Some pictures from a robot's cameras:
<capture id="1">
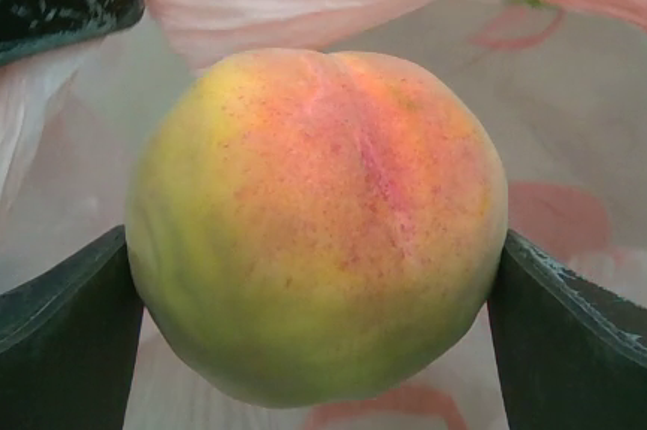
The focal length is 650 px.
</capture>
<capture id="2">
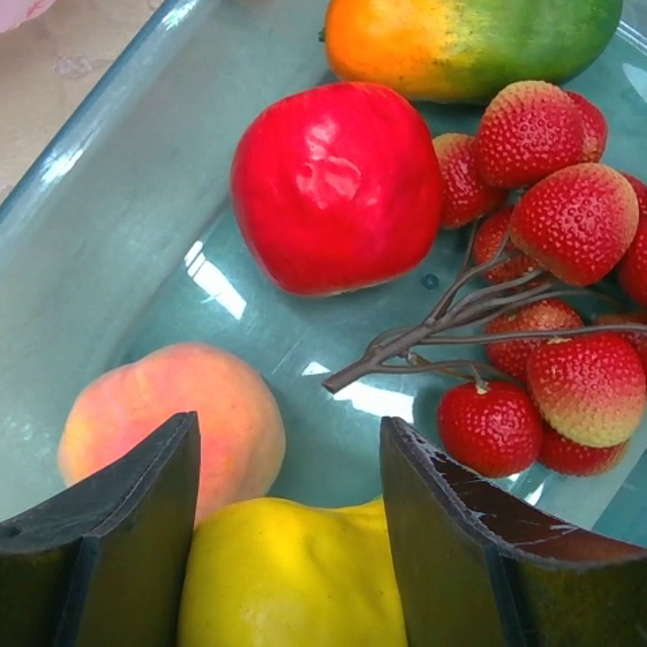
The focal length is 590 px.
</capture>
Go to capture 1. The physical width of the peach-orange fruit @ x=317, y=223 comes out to 7 centimeters.
